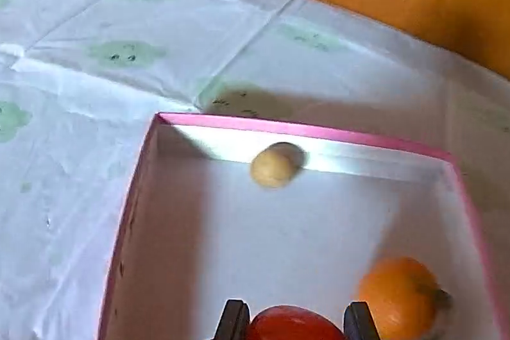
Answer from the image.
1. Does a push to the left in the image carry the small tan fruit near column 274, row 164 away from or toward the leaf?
Away from.
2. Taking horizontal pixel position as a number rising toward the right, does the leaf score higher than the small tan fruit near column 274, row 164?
Yes.
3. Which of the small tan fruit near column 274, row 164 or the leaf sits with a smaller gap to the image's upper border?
The small tan fruit.
